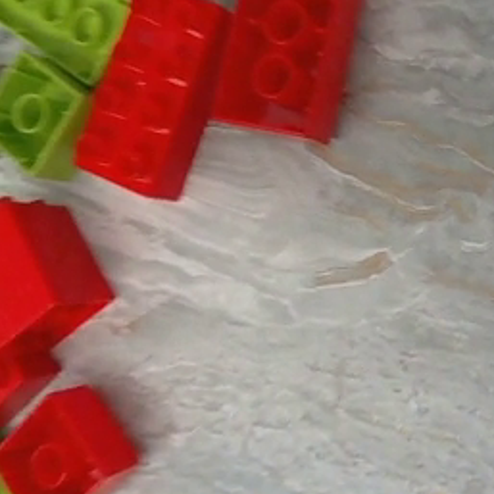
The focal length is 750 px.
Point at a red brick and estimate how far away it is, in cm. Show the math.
Pixel: (293, 25)
Edge pixels: (235, 9), (355, 35)
Apparent size = sqrt((355 - 235)^2 + (35 - 9)^2) = 123 px
Real size: about 3.7 cm
Depth = focal length * real size / apparent size = 750 * 3.7 / 123 = 22.6 cm
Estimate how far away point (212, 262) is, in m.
0.240
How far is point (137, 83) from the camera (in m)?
0.236
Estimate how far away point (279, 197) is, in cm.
23.4
